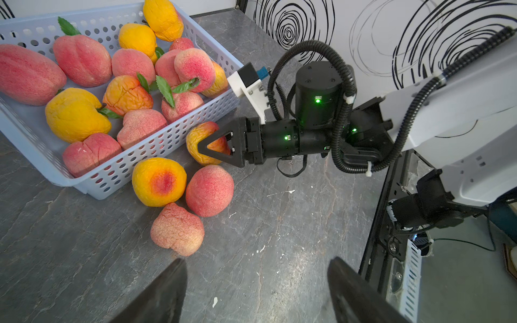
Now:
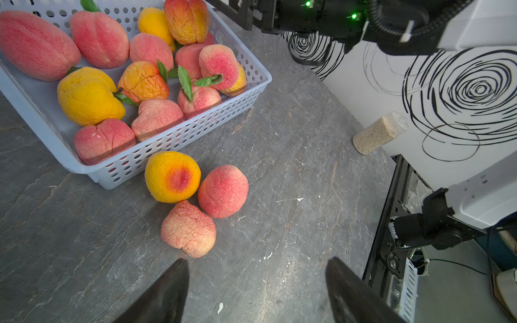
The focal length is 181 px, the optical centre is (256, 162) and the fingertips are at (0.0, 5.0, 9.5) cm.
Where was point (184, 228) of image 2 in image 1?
[170, 228]
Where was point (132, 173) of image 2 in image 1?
[122, 182]
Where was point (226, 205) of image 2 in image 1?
[211, 203]
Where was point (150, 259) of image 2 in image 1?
[144, 261]
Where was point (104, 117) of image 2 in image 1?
[90, 132]
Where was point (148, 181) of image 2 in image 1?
[135, 188]
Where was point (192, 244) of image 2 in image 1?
[179, 243]
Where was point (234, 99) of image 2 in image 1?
[215, 99]
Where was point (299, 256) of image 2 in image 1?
[293, 247]
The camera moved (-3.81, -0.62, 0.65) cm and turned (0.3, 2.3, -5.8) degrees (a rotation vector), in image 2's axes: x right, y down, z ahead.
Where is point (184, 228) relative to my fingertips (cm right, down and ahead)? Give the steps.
In image 1: (170, 228)
Lens distortion: small
Without the rotation = (170, 228) rotated by (-0.3, -2.3, 5.8) degrees = (154, 221)
Parallax in x = 154 - 184 = -30 px
Pixels from centre = 154 - 256 = -102 px
Depth = (focal length * move right - pixels from centre * move ahead) / parallax = (181 * (-3.81) - (-102) * 0.65) / (-30) = (-689.61 - (-66.3)) / (-30) = -623.31 / (-30) = 20.8 cm
Right of the camera ~ -8.3 cm
Down from the camera ~ 7.0 cm
From the fingertips = (right, down, depth) - fingertips = (-8.3, 7.0, 20.8) - (0.0, 5.0, 9.5) = (-8.3, 2.0, 11.3) cm
Would the fingertips close on that exact spot? no
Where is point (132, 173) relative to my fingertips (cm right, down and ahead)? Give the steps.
In image 1: (122, 182)
Lens distortion: small
Without the rotation = (122, 182) rotated by (-0.3, -2.3, 5.8) degrees = (109, 169)
Parallax in x = 109 - 132 = -23 px
Pixels from centre = 109 - 256 = -147 px
Depth = (focal length * move right - pixels from centre * move ahead) / parallax = (181 * (-3.81) - (-147) * 0.65) / (-23) = (-689.61 - (-95.55)) / (-23) = -594.06 / (-23) = 25.8 cm
Right of the camera ~ -17.7 cm
Down from the camera ~ 1.4 cm
From the fingertips = (right, down, depth) - fingertips = (-17.7, 1.4, 25.8) - (0.0, 5.0, 9.5) = (-17.7, -3.6, 16.3) cm
Would the fingertips close on that exact spot? no
